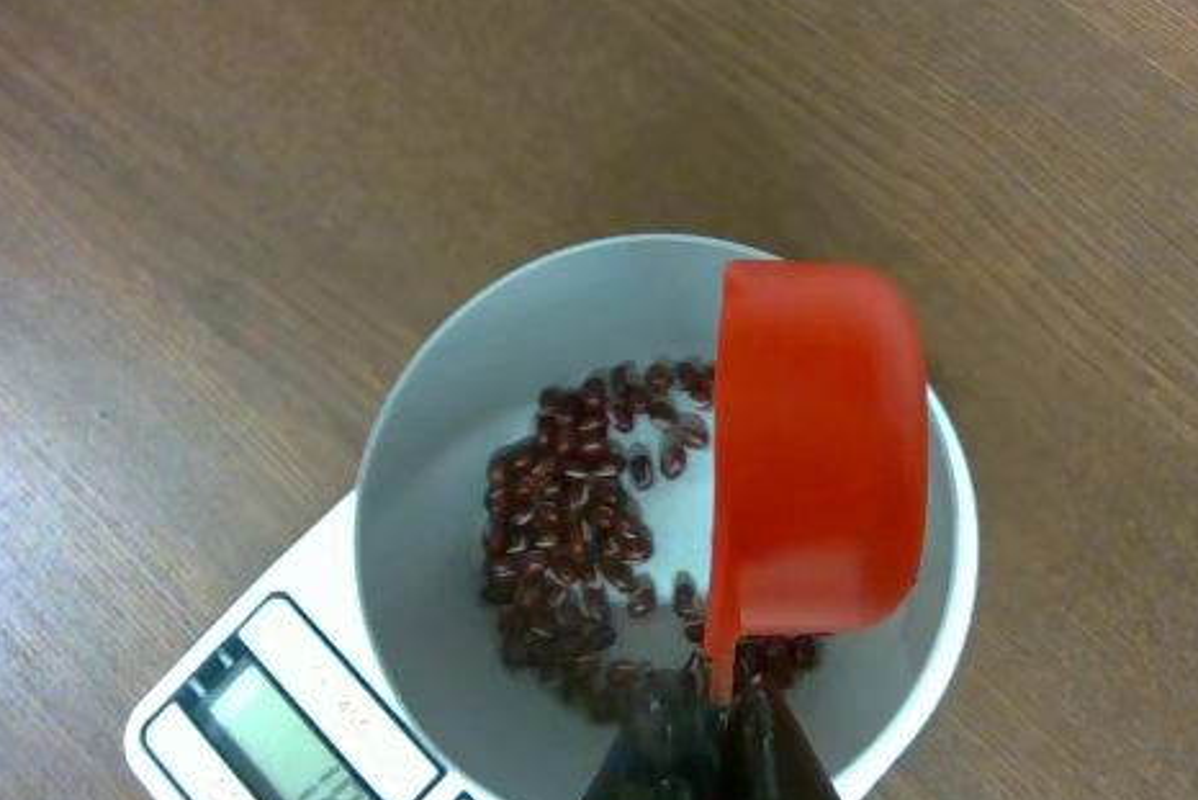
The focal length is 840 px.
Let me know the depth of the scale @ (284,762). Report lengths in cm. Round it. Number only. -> 22
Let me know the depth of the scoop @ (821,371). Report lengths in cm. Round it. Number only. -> 10
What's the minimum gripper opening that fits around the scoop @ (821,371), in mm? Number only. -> 26
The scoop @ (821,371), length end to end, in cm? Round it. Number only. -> 5
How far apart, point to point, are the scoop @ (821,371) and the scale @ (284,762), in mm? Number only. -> 195
